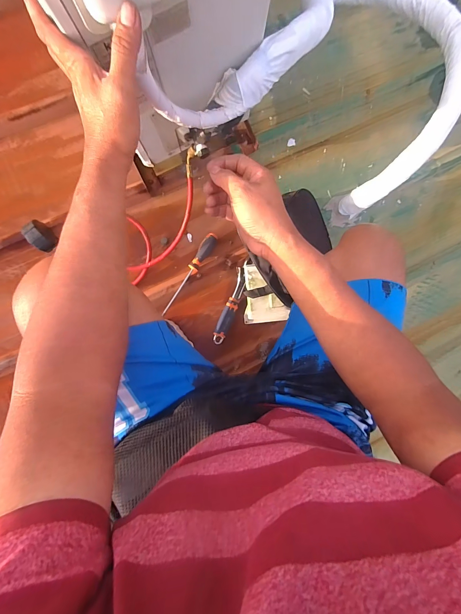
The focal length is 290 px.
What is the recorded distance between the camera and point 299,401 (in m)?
0.432

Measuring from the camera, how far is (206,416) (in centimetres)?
34.6

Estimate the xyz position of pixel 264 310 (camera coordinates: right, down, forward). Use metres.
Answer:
(0.087, 0.009, 0.731)

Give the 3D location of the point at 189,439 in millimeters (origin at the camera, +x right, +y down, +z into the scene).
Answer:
(-49, 159, 342)

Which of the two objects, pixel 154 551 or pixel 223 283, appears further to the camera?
pixel 223 283

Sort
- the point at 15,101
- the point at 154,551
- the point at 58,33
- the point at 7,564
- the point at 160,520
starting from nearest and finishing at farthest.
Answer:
the point at 7,564 < the point at 154,551 < the point at 160,520 < the point at 58,33 < the point at 15,101

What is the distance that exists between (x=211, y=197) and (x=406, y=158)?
0.500m

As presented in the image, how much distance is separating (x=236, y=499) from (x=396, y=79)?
1.103 meters

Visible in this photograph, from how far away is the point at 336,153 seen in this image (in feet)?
2.682

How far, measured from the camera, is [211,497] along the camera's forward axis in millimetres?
242

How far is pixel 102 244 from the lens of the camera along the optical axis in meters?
0.301

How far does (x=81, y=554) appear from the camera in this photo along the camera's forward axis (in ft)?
0.601

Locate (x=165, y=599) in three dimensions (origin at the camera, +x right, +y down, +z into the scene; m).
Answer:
(-0.039, 0.172, 0.168)

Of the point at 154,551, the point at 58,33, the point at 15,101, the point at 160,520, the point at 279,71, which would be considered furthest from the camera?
the point at 15,101

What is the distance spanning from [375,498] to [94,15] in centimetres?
46.9

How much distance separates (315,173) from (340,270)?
43.2cm

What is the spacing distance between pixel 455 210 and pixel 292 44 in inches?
30.37

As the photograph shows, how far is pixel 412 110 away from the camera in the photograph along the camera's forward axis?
2.666 ft

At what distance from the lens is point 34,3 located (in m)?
0.266

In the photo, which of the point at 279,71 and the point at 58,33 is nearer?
the point at 58,33

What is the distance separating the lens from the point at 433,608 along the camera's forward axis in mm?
160

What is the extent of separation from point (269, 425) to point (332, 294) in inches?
7.19

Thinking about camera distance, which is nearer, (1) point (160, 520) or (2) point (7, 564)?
(2) point (7, 564)
